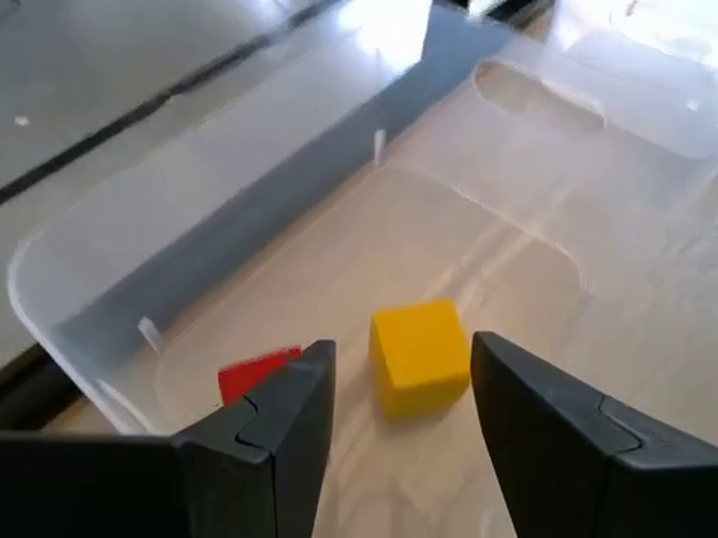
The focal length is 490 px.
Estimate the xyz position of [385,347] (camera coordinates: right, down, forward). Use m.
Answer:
(0.009, 0.026, 0.163)

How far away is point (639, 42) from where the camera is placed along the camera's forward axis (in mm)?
342

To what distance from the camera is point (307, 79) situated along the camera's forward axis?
0.188 meters

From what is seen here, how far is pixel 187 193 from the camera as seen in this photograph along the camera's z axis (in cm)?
16.8

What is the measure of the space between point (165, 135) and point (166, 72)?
13.35 inches

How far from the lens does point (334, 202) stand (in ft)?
0.810

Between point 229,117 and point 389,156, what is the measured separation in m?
0.120

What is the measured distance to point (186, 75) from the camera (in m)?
1.671

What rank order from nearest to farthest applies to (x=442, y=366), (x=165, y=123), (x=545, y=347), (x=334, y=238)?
(x=442, y=366) → (x=545, y=347) → (x=334, y=238) → (x=165, y=123)

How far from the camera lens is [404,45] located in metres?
0.240

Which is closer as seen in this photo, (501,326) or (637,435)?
(637,435)

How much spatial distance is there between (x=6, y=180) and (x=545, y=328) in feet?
5.277

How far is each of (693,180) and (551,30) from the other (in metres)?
0.151

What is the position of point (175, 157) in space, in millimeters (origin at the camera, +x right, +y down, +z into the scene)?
(-59, -36, 153)

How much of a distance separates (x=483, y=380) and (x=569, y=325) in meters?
0.132

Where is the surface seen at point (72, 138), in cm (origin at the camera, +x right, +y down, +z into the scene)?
(-88.7, -40.5, 146.3)

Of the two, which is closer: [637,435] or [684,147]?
[637,435]

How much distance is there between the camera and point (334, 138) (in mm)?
240

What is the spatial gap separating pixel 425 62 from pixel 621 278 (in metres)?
0.153

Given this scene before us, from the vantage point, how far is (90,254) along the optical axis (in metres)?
0.141

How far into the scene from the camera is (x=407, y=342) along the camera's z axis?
0.164 metres

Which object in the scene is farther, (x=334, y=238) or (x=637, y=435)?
(x=334, y=238)

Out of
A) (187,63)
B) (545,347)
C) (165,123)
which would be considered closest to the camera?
(545,347)
